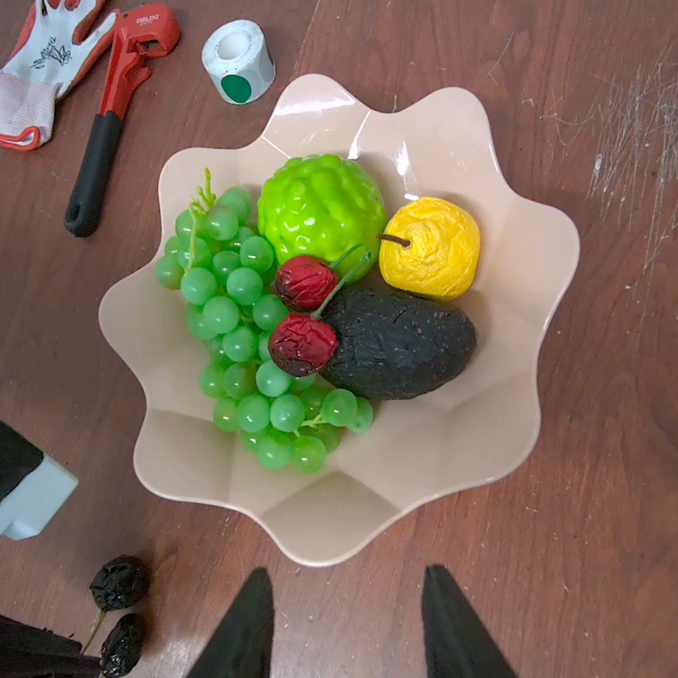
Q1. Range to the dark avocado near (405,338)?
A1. 20.0cm.

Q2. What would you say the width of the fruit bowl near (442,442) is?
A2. 23.6cm.

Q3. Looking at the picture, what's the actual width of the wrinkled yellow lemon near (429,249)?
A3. 5.0cm.

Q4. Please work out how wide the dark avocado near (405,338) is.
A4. 6.8cm.

